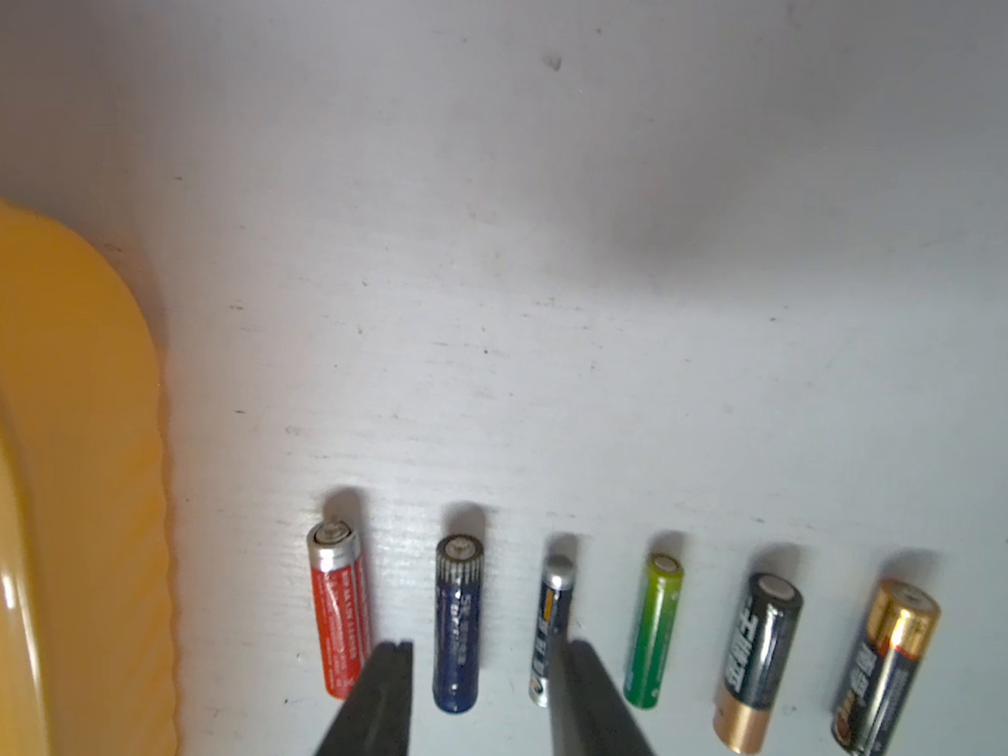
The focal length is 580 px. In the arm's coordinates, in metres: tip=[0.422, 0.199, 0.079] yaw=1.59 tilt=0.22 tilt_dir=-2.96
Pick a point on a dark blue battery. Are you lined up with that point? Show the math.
Dark blue battery: pixel (458, 614)
Going straight down, the gripper lands at: (483, 478)
Offset right in the image ~ -0.006 m
Offset up in the image ~ -0.033 m
Image right, in the arm's axes = (cos(yaw), sin(yaw)) = (cos(1.59), sin(1.59)) = (-0.019, 1.000)
Image up, in the arm's axes = (-sin(yaw), cos(yaw)) = (-1.000, -0.019)
Move = offset right * image right + offset up * image up = -0.006 * (-0.019, 1.000) + (-0.033) * (-1.000, -0.019) = (0.033, -0.005) m
Target = tip + move = (0.422, 0.199) + (0.033, -0.005) = (0.455, 0.194) m
Length of the move = sqrt(0.033**2 + (-0.005)**2) = 0.033 m
Lined up (within 0.02 m)? 0.033 >= 0.02, so no
